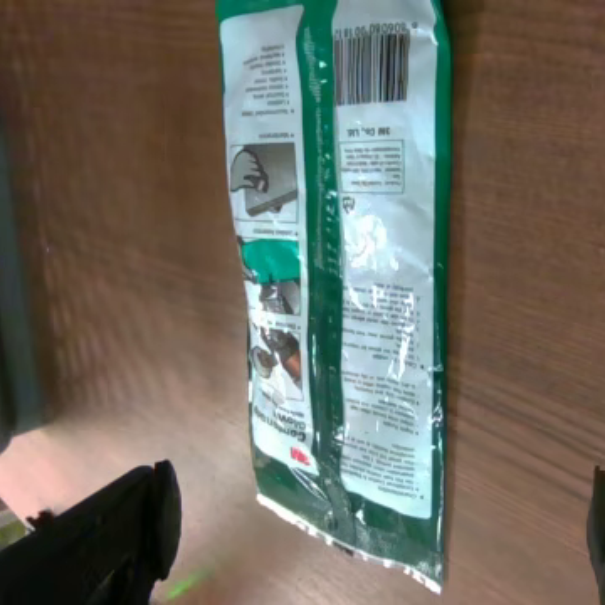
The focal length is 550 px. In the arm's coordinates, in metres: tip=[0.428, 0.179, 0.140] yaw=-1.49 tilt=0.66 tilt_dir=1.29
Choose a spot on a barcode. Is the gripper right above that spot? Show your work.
Barcode: pixel (370, 56)
Spot straight below the gripper: (595, 329)
Error right in the image: about -0.097 m
Error up in the image: about 0.107 m
Image right, in the arm's axes = (cos(yaw), sin(yaw)) = (cos(-1.49), sin(-1.49)) = (0.081, -0.997)
Image up, in the arm's axes = (-sin(yaw), cos(yaw)) = (0.997, 0.081)
Move = error right * image right + error up * image up = -0.097 * (0.081, -0.997) + 0.107 * (0.997, 0.081) = (0.099, 0.105) m
Target = tip + move = (0.428, 0.179) + (0.099, 0.105) = (0.527, 0.284) m
Length of the move = sqrt(0.099^2 + 0.105^2) = 0.144 m
Lined up (within 0.02 m)? 0.144 >= 0.02, so no
